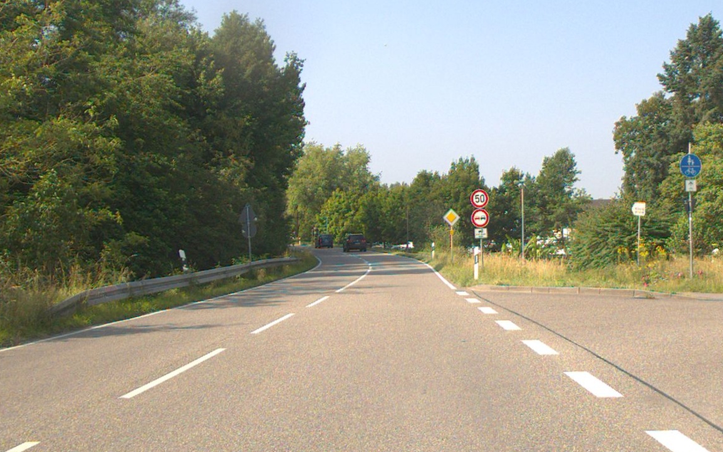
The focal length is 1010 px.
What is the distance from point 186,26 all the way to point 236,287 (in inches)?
1260

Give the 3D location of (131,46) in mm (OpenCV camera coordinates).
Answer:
(-11763, -8785, 52636)

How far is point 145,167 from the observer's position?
44.7 metres

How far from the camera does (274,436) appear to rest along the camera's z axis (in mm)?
7367

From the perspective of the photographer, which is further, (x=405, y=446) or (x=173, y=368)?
(x=173, y=368)

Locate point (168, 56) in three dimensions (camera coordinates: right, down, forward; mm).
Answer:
(-10469, -8784, 55577)

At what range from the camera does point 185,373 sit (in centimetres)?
1104

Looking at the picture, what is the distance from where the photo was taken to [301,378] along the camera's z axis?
1029 centimetres

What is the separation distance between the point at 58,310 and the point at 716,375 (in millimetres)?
11934

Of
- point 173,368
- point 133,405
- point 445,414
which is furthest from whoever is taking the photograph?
point 173,368

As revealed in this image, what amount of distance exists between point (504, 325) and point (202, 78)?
5198cm

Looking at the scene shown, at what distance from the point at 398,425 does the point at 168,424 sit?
1.85 metres

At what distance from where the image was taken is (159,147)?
1963 inches

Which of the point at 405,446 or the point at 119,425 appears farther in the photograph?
the point at 119,425

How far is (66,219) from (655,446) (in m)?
20.1

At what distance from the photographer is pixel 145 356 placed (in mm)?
12954

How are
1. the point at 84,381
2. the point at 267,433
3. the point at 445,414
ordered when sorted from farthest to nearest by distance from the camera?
the point at 84,381 > the point at 445,414 > the point at 267,433

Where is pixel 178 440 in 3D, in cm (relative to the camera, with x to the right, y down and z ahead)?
(-133, 148, 746)

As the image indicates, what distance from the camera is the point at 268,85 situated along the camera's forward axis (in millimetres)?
69755

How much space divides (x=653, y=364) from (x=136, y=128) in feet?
130

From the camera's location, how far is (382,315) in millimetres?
17801

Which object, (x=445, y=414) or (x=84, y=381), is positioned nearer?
(x=445, y=414)

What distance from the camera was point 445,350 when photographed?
40.1ft
